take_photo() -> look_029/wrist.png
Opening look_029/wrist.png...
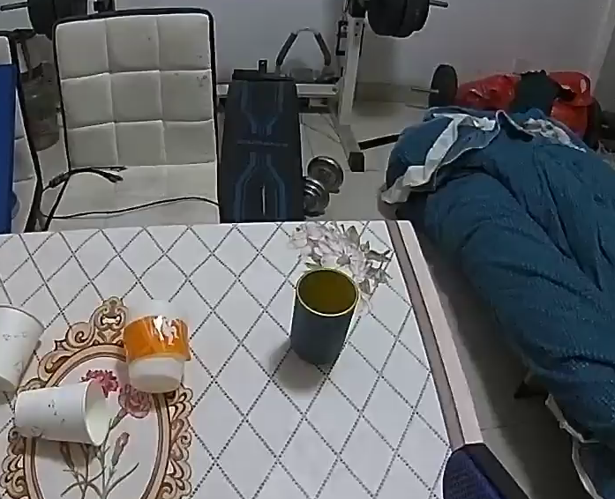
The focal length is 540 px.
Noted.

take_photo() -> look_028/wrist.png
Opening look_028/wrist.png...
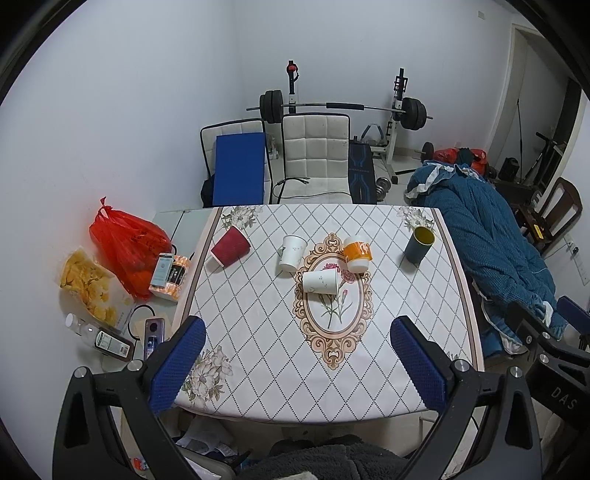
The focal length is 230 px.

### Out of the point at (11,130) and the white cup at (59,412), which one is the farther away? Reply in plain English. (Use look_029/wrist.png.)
Comparing how far the point at (11,130) and the white cup at (59,412) are from the camera, the farther is the point at (11,130).

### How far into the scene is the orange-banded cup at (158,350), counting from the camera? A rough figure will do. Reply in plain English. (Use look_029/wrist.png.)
The orange-banded cup at (158,350) lies at roughly 23 inches from the camera.

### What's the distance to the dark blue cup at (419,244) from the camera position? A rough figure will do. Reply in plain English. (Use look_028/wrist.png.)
The distance from the camera to the dark blue cup at (419,244) is 23 inches.

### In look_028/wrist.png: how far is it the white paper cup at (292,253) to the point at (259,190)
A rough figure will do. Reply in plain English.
From the white paper cup at (292,253) to the point at (259,190) it is 28 inches.

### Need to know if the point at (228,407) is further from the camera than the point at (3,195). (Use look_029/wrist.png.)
no

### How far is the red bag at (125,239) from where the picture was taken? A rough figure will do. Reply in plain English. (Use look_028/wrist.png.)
The distance between the camera and the red bag at (125,239) comes out to 22 inches.

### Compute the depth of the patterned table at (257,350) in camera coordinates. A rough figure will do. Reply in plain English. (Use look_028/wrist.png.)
The distance between the camera and the patterned table at (257,350) comes out to 21 inches.

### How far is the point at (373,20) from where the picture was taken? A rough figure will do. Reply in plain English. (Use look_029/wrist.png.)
From where the picture was taken, the point at (373,20) is about 81 inches away.

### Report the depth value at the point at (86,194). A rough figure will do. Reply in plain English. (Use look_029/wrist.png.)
Seen from the camera, the point at (86,194) lies at a depth of 52 inches.

